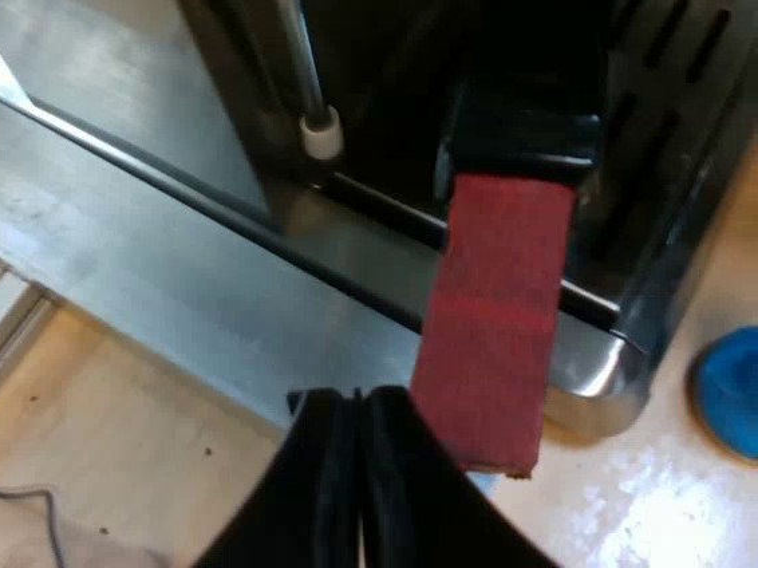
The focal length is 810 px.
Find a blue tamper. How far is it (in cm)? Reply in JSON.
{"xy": [729, 389], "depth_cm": 28.7}
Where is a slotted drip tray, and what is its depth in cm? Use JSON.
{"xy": [678, 71], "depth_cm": 29.2}
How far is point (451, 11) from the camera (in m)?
0.309
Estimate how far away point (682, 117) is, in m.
0.285
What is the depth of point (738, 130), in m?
0.283
